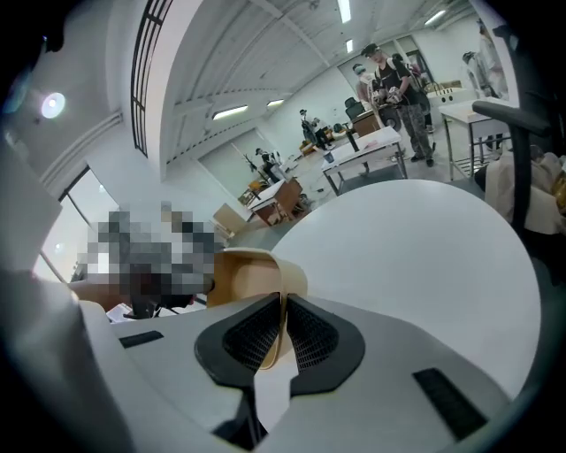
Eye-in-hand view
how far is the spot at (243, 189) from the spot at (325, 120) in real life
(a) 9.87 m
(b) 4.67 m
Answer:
(b)
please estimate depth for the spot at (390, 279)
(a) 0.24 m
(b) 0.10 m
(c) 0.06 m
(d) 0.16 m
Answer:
(d)
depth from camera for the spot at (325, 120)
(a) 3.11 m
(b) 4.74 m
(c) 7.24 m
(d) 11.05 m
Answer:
(b)
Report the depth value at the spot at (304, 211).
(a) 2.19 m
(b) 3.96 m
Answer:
(a)
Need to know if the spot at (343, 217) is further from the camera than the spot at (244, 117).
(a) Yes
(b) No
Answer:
(b)
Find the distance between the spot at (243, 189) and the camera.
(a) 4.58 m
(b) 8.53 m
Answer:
(a)
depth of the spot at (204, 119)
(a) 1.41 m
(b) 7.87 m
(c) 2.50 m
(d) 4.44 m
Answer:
(c)
